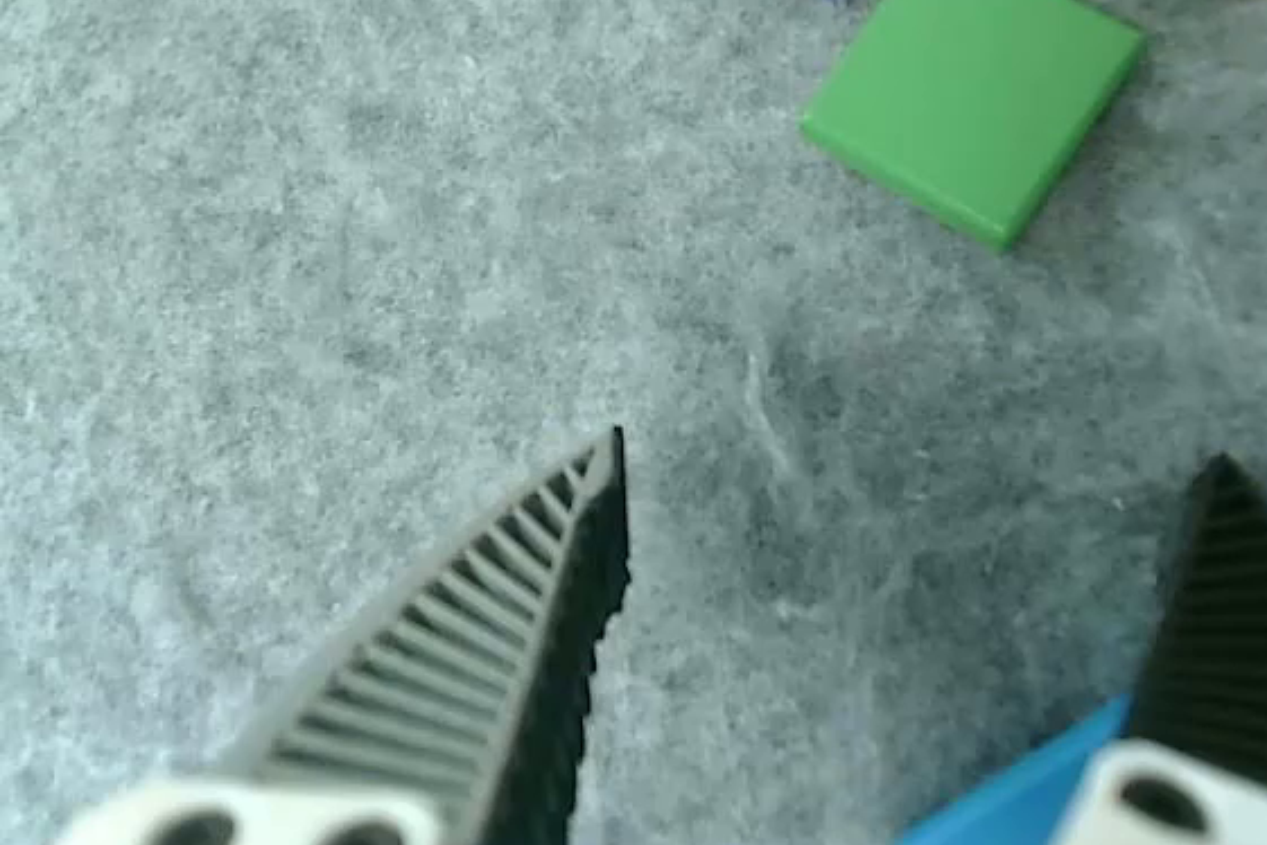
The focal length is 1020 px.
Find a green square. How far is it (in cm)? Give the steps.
Location: (972, 84)
Edges: (873, 17), (1072, 150)
Size in pixels = sqrt((1072 - 873)^2 + (150 - 17)^2) = 239 px
Actual size: about 3.4 cm
Distance from the camera = focal length * actual size / size in pixels = 1020 * 3.4 / 239 = 14.5 cm
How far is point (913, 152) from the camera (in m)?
0.143
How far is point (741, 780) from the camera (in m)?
0.143
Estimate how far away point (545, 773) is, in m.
0.087
